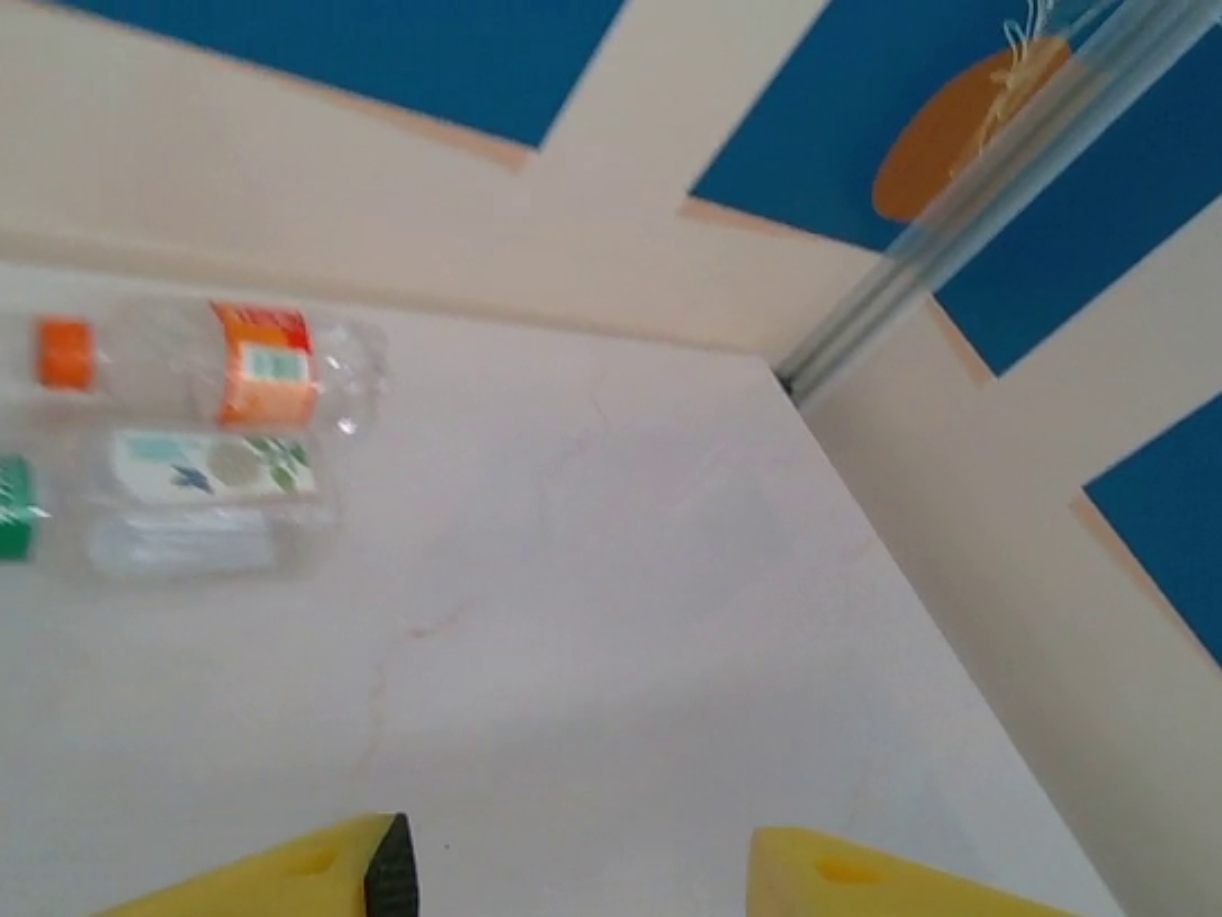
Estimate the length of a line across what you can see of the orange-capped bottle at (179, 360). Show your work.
Actual size ≈ 15.3 cm
Opposite edges: (39, 349), (384, 377)
Apparent size = sqrt((384 - 39)^2 + (377 - 349)^2) = 346 px
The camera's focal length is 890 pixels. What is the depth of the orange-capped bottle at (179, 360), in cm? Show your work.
Depth = focal length * actual size / apparent size = 890 * 15.3 / 346 = 39.4 cm
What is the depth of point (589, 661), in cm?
47.6
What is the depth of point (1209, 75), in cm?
60.4
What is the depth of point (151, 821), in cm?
31.7
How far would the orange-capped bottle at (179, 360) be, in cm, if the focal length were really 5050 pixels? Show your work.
Depth = focal length * actual size / apparent size = 5050 * 15.3 / 346 = 223.3 cm
